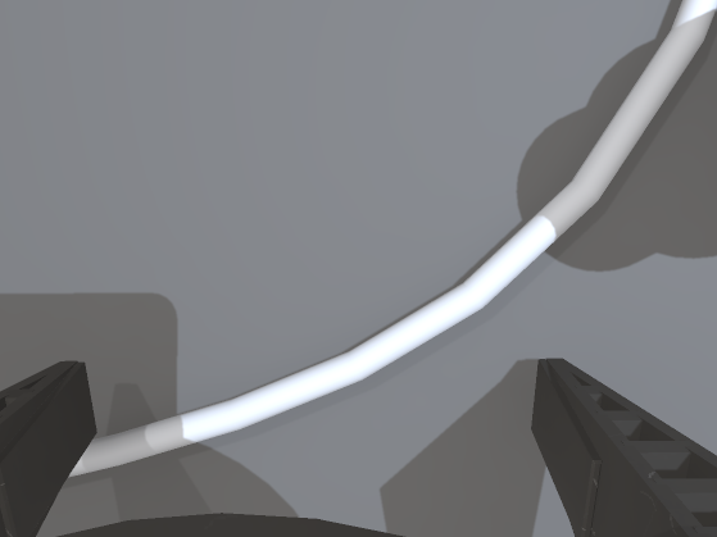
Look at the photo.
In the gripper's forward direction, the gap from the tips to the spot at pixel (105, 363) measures 1 centimetre.
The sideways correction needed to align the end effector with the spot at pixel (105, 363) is 5 centimetres to the left.
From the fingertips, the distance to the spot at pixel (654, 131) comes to 9 centimetres.
